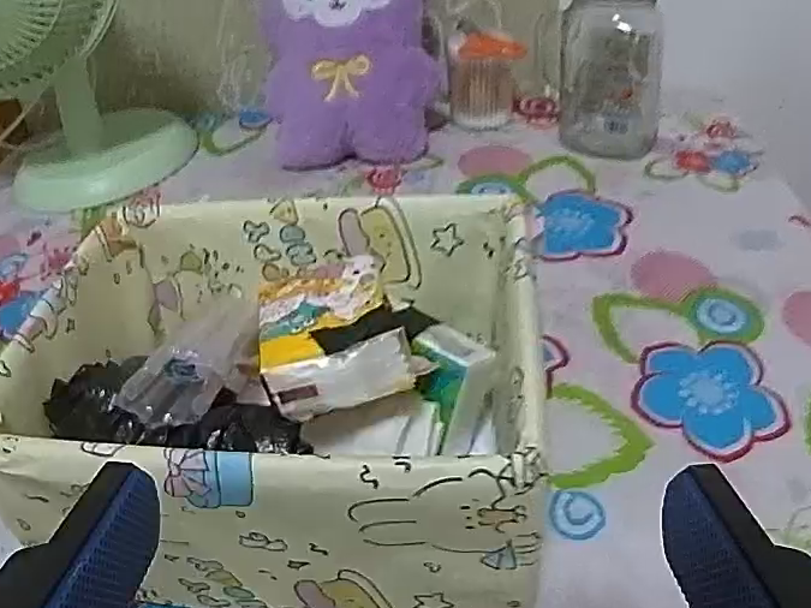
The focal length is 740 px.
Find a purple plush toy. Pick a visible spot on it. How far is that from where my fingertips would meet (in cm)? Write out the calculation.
Where the fingertips would meet: pixel (415, 479), depth ≈ 12.9 cm
Purple plush toy: pixel (344, 42), depth ≈ 53.9 cm
Ahead = object depth − fingertip depth = 53.9 − 12.9 = 41.0 cm
Right of the fingertips ≈ -5.0 cm
Down from the fingertips ≈ -21.2 cm
Distance = √(ahead² + right² + down²) = √(41.0² + (-5.0)² + (-21.2)²) = 46.4 cm
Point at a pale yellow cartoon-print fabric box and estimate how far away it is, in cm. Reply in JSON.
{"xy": [296, 535], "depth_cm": 21.4}
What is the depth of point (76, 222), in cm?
53.9
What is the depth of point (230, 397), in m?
0.257
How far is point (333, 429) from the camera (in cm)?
25.2
